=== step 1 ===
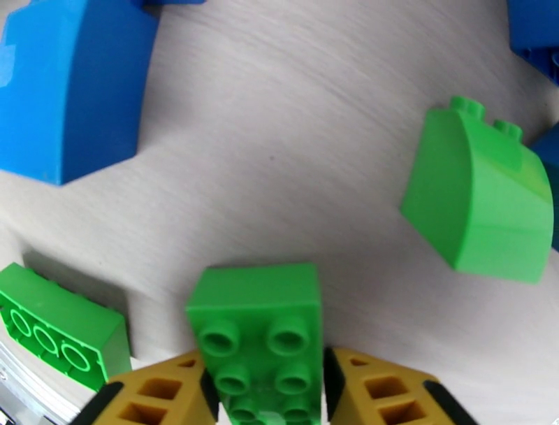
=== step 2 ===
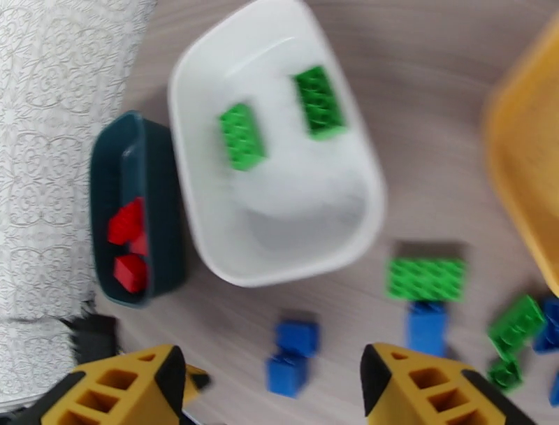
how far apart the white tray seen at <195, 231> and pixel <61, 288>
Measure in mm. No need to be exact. That's roughly 507 mm.
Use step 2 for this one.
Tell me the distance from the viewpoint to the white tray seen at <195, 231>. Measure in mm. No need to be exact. It's roughly 251 mm from the lens.
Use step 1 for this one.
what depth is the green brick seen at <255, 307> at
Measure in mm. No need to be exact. About 61 mm from the camera.
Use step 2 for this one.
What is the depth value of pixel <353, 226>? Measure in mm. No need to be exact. Looks like 238 mm.
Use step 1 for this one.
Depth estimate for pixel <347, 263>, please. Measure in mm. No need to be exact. The depth is 77 mm.
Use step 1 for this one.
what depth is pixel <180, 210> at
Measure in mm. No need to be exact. I'd estimate 75 mm.
